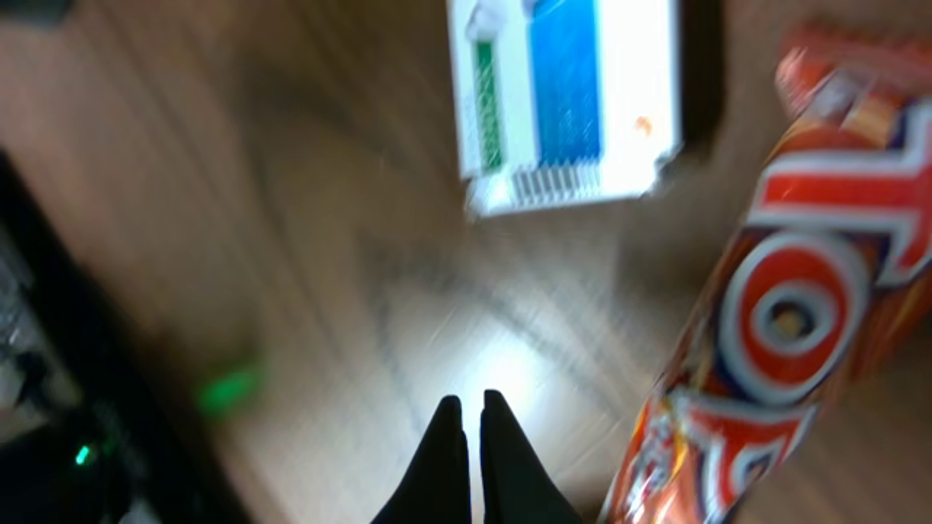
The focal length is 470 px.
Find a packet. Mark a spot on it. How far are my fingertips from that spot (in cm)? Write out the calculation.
Where the fingertips would meet: pixel (460, 433), depth ≈ 9.5 cm
Packet: pixel (817, 296), depth ≈ 8.0 cm
Forward = object depth - fingertip depth = 8.0 - 9.5 = -1.5 cm
Right of the fingertips ≈ 6.1 cm
Down from the fingertips ≈ -2.9 cm
Total distance = √(forward² + right² + down²) = √((-1.5)² + 6.1² + (-2.9)²) = 6.9 cm
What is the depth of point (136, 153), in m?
0.225
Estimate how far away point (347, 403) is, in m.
0.187
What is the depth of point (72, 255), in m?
0.271
